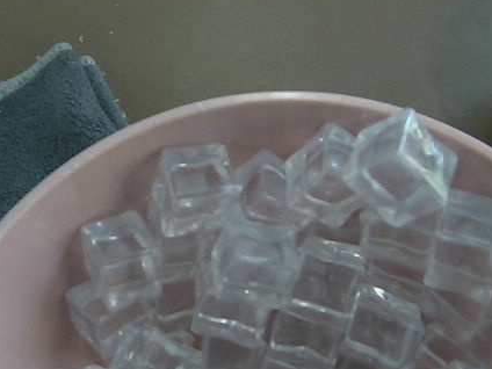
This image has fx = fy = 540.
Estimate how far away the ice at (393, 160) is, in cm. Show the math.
Real span ~ 3.3 cm
Opposite edges: (363, 129), (438, 208)
Span in pixels = sqrt((438 - 363)**2 + (208 - 129)**2) = 109 px
Distance = focal length * real span / span in pixels = 540 * 3.3 / 109 = 16.3 cm
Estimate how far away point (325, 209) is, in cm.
17.2
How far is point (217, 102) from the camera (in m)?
0.156
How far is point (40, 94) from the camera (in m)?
0.255
